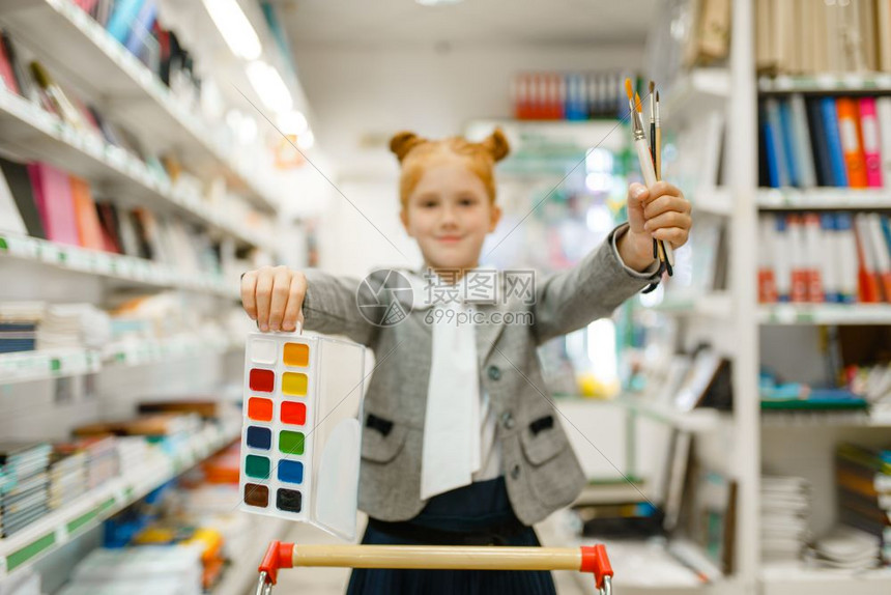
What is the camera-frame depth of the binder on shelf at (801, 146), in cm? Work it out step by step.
Edge pixels: (795, 93), (809, 188)
Actual span across the view ≈ 32.0 cm
Span in the image = √((809 - 795)² + (188 - 93)²) = 96 px
Focal length ≈ 600 px
Depth = focal length × actual span / span in the image = 600 × 32.0 / 96 = 200.0 cm
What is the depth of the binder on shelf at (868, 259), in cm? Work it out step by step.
Edge pixels: (860, 213), (872, 302)
Actual span across the view ≈ 29.9 cm
Span in the image = √((872 - 860)² + (302 - 213)²) = 90 px
Depth = focal length × actual span / span in the image = 600 × 29.9 / 90 = 199.3 cm
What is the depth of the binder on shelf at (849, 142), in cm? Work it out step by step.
Edge pixels: (845, 97), (857, 188)
Actual span across the view ≈ 30.6 cm
Span in the image = √((857 - 845)² + (188 - 97)²) = 92 px
Depth = focal length × actual span / span in the image = 600 × 30.6 / 92 = 199.6 cm
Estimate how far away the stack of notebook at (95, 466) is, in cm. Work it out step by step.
Edge pixels: (79, 440), (93, 489)
Actual span across the view ≈ 12.4 cm
Span in the image = √((93 - 79)² + (489 - 440)²) = 51 px
Depth = focal length × actual span / span in the image = 600 × 12.4 / 51 = 145.9 cm
